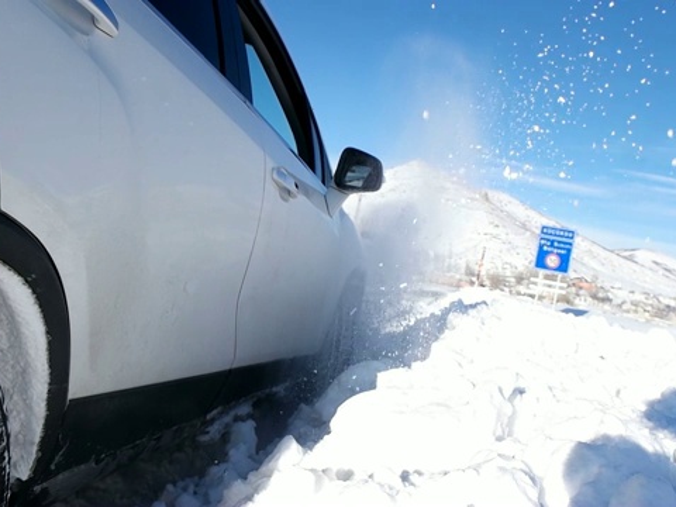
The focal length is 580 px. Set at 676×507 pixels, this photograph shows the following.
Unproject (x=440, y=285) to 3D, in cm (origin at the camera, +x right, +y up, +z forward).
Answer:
(323, -100, 1816)

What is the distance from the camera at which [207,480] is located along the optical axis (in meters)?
2.23

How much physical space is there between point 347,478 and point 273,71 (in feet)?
6.83

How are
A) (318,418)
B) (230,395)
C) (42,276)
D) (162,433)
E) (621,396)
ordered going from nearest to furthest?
(42,276), (162,433), (230,395), (318,418), (621,396)

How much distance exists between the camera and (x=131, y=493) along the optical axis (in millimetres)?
2065

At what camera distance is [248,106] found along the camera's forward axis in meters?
2.15

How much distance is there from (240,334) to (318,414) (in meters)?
1.24

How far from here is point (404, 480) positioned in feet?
7.08

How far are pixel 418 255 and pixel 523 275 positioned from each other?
1898 centimetres

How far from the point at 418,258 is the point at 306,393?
327 cm

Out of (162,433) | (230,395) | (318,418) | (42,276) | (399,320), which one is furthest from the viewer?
(399,320)

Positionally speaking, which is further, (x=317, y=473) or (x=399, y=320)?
(x=399, y=320)

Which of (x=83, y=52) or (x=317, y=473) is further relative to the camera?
(x=317, y=473)

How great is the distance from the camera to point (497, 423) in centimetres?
272

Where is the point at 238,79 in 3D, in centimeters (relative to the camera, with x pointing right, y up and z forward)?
(-37, 66, 220)

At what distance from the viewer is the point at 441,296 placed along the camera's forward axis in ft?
38.2

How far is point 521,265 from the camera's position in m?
32.9

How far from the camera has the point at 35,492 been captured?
130 cm

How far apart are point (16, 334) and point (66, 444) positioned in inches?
14.3

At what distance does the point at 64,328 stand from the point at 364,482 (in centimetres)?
126

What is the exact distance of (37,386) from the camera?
1.13 meters

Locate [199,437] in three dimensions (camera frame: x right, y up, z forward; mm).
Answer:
(-607, -806, 2563)

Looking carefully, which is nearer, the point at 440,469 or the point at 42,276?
the point at 42,276
